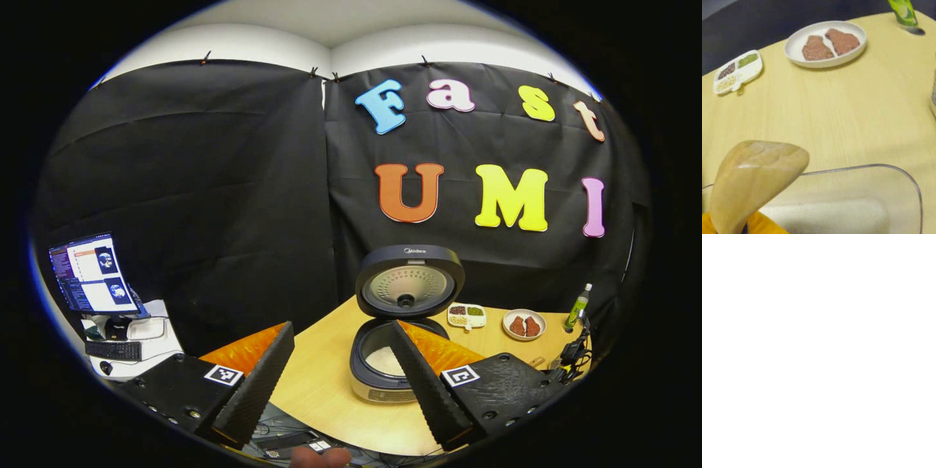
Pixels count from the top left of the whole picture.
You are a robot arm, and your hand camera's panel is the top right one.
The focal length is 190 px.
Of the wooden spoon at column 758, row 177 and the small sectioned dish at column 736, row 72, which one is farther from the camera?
small sectioned dish
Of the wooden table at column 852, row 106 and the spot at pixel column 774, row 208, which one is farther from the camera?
wooden table at column 852, row 106
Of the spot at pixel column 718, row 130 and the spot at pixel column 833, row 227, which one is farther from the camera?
spot at pixel column 718, row 130
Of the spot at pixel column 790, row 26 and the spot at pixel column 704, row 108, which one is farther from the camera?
spot at pixel column 790, row 26
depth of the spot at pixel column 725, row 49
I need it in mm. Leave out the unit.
580
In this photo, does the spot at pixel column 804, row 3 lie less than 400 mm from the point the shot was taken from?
No
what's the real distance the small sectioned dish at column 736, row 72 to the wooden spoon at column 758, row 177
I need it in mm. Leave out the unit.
486
